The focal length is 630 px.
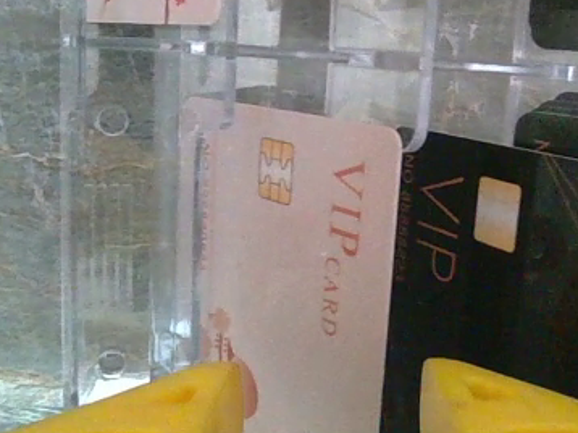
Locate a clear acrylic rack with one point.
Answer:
(128, 205)

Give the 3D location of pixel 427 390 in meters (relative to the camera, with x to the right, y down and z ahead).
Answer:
(0.019, 0.024, 0.088)

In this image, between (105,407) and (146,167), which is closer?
(105,407)

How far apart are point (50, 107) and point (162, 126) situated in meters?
0.025

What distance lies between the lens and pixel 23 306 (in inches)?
6.23

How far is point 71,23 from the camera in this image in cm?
14.3

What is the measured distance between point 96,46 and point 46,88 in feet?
0.049

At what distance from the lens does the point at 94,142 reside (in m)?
0.152

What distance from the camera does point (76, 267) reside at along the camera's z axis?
0.521 feet

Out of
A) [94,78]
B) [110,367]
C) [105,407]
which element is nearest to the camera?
[105,407]

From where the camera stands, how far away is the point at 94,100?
149 millimetres

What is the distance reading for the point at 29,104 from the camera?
146 millimetres

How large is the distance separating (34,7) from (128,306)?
0.075 meters

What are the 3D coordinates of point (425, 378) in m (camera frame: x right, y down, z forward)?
(0.019, 0.022, 0.088)

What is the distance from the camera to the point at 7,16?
0.459 feet

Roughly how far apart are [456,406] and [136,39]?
0.110 metres

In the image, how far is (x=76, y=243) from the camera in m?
0.157

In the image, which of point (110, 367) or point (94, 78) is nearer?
point (94, 78)
